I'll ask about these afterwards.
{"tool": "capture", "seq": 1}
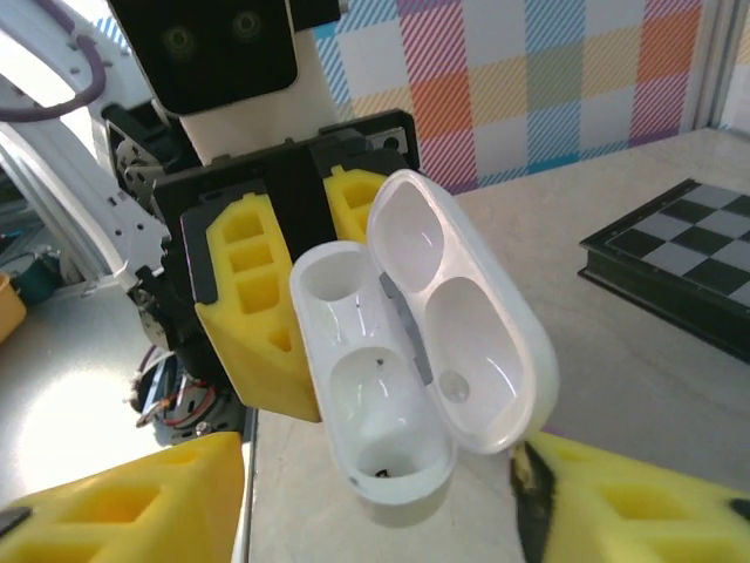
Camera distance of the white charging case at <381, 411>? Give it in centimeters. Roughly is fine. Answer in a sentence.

The white charging case at <381, 411> sits about 8 centimetres away.

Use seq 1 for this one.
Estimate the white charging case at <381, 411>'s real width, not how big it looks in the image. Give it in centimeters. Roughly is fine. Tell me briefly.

Roughly 4 centimetres.

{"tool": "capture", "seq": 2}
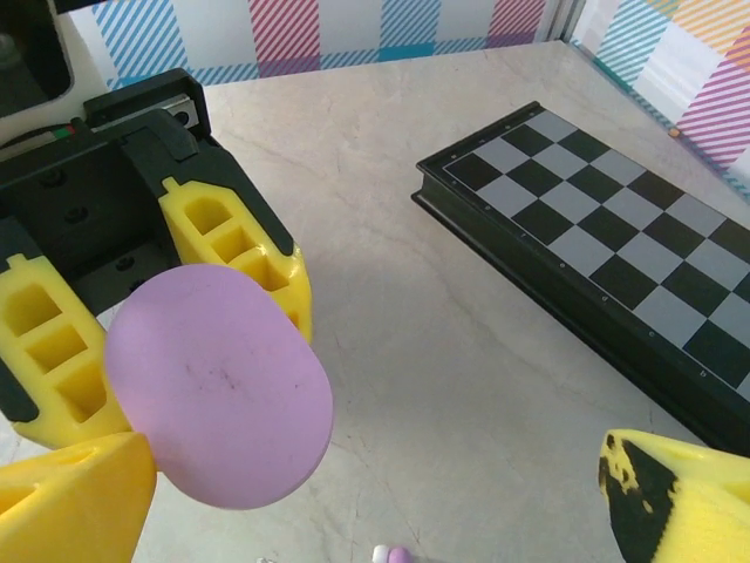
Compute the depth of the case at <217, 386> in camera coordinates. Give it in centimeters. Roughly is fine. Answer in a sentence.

The case at <217, 386> sits about 10 centimetres away.

